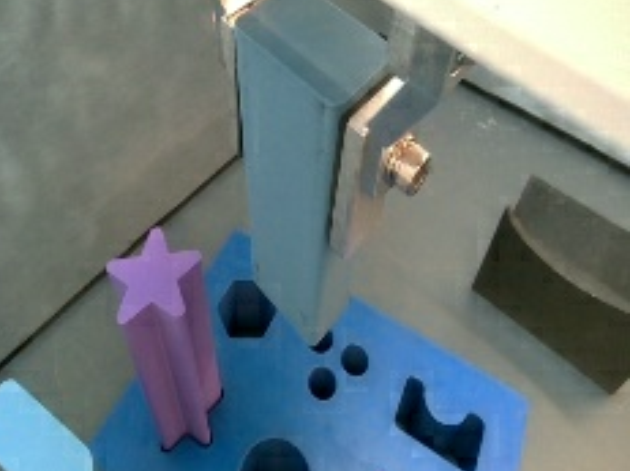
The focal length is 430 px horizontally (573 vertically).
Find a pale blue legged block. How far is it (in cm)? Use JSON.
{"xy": [304, 61], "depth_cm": 12.2}
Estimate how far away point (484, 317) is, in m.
0.369
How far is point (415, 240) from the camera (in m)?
0.413
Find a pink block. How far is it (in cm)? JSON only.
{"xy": [162, 314], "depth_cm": 18.9}
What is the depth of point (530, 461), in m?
0.306
